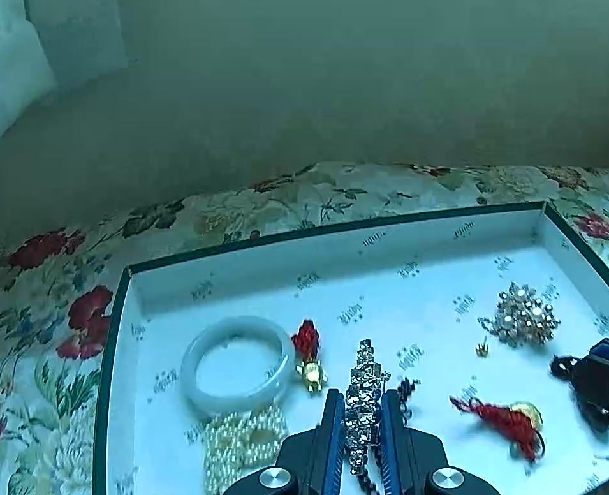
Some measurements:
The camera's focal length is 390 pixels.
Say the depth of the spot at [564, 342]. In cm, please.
about 21.2 centimeters
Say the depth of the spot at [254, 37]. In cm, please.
about 38.2 centimeters
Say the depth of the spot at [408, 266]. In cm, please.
about 27.9 centimeters
